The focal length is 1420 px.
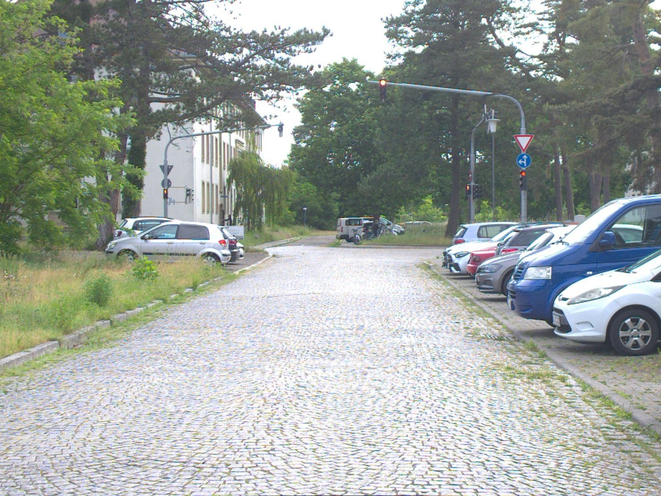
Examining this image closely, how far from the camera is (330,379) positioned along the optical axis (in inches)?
536

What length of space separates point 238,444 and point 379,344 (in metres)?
8.24

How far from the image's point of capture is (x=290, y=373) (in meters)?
14.2

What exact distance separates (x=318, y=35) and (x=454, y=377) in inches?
1956

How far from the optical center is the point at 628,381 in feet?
46.9

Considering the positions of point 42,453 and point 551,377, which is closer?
point 42,453

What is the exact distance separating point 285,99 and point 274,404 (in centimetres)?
4940

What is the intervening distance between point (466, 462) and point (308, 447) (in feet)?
3.73

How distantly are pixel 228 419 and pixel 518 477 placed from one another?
299 centimetres

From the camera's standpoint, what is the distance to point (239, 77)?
5913cm

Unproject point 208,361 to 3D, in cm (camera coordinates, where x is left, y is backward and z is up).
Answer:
(137, -1587, -126)

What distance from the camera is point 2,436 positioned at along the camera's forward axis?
34.0 feet

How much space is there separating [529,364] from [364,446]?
6733 mm

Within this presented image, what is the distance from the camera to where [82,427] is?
10.7 meters

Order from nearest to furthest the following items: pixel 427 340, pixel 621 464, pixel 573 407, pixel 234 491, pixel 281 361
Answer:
pixel 234 491 < pixel 621 464 < pixel 573 407 < pixel 281 361 < pixel 427 340

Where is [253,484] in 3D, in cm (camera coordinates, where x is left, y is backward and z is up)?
(44, -821, -136)

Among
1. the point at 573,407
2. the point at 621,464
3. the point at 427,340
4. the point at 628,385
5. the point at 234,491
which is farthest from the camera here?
the point at 427,340

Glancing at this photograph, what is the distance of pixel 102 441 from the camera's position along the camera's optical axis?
991 cm

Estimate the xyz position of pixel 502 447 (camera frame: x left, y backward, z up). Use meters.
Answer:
(-1.17, -9.65, -1.35)

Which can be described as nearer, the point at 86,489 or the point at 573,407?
the point at 86,489

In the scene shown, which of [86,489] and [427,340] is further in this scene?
[427,340]

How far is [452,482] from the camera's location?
8.28 metres

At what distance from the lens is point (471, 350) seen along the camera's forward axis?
17366 mm
